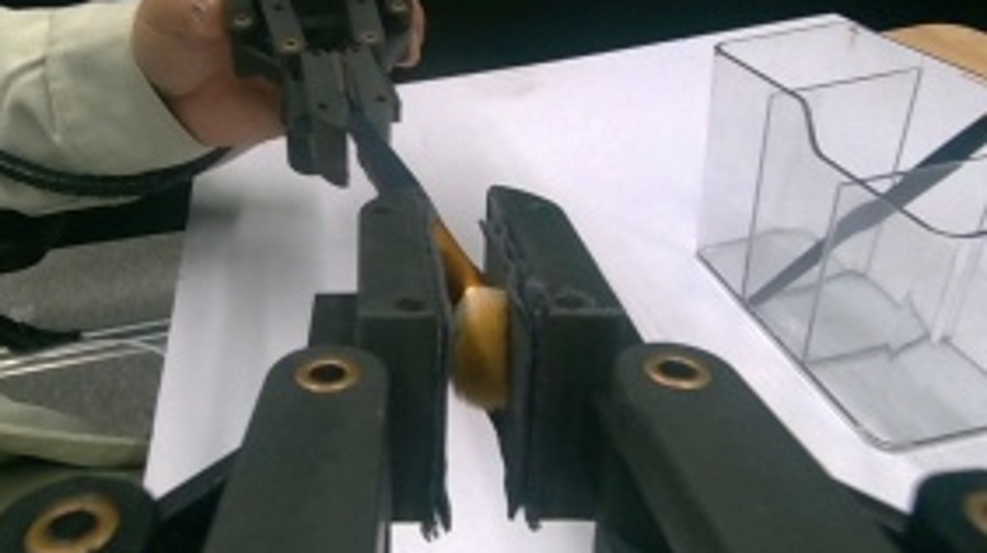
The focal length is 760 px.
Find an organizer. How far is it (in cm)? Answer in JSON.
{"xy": [925, 316], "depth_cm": 22.3}
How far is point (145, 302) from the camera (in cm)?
152.4
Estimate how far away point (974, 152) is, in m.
0.248
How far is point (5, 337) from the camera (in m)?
1.400
